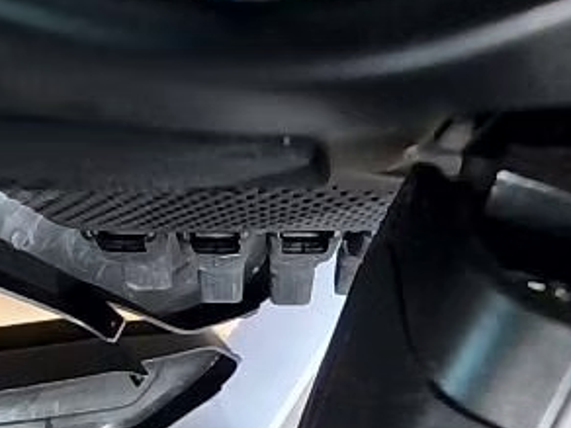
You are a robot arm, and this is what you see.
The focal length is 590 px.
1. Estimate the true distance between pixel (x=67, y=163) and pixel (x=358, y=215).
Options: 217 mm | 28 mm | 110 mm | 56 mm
56 mm
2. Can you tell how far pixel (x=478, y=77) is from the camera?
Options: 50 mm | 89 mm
50 mm
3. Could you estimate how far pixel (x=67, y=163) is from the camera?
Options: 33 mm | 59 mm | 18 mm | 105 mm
59 mm
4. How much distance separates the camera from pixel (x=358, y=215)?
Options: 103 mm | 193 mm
103 mm
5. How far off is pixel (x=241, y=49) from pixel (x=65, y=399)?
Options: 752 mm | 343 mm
343 mm
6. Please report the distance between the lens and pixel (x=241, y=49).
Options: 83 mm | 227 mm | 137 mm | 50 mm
50 mm
